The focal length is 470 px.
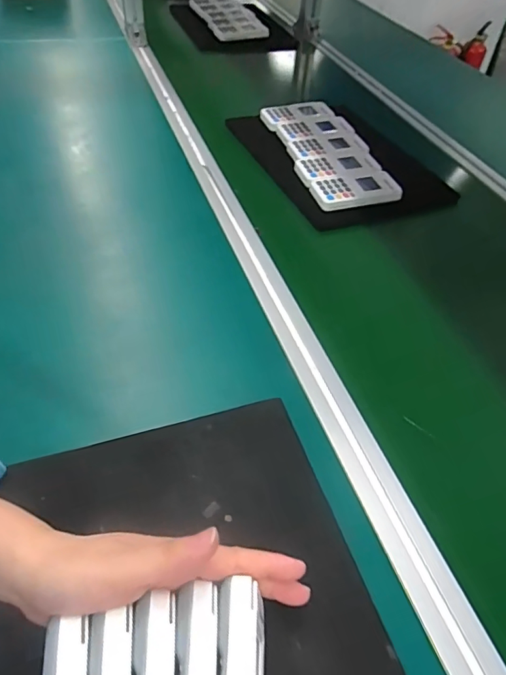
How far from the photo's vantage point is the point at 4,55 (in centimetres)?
97.5

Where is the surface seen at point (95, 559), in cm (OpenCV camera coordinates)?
(-8.6, 12.1, 25.8)

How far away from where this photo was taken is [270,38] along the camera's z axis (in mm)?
1108

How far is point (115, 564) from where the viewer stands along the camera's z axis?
0.254m

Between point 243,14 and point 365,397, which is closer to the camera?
point 365,397

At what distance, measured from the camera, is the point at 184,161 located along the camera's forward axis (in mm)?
762

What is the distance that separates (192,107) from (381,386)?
88.7 centimetres

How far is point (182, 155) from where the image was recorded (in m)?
0.768

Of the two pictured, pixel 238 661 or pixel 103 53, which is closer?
pixel 238 661

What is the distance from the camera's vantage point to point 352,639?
0.316m

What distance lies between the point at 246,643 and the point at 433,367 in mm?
614

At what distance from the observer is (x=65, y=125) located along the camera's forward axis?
0.793 m

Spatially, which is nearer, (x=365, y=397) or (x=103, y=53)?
(x=365, y=397)

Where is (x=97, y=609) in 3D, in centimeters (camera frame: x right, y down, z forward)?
(-8.6, 15.0, 26.1)

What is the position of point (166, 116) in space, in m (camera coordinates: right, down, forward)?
(-0.156, -0.398, 0.852)

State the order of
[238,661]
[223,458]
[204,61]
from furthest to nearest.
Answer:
[204,61]
[223,458]
[238,661]

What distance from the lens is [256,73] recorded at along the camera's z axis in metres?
1.173

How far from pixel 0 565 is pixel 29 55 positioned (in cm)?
105.5

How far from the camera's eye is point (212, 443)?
41.1 cm

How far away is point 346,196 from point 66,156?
0.430 m

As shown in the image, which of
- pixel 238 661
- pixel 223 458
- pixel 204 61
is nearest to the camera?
pixel 238 661

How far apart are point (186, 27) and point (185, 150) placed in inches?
24.08

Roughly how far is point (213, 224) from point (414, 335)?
378 millimetres
